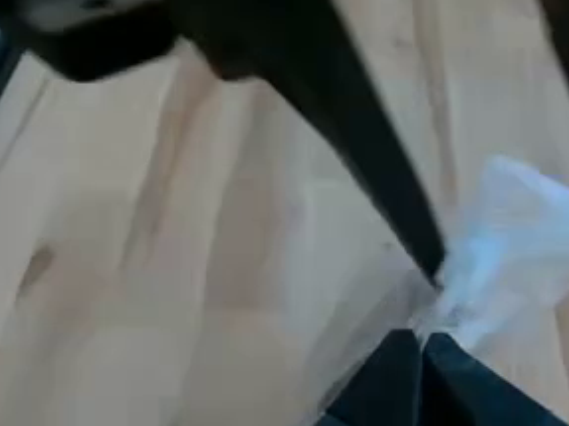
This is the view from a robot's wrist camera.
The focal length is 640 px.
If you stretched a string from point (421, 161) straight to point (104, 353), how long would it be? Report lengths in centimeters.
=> 20.4
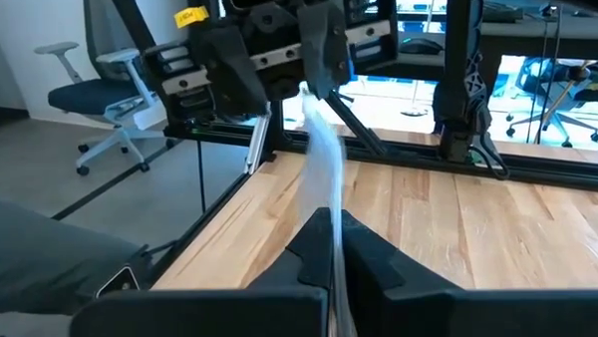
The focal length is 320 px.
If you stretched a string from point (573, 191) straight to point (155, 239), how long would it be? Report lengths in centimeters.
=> 161.9
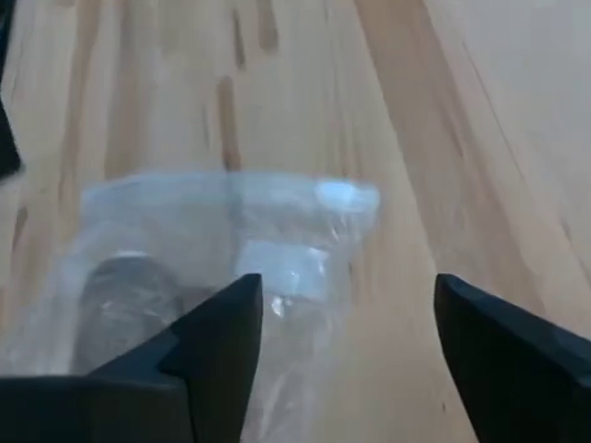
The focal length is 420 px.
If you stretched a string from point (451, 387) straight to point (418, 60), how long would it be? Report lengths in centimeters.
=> 13.4
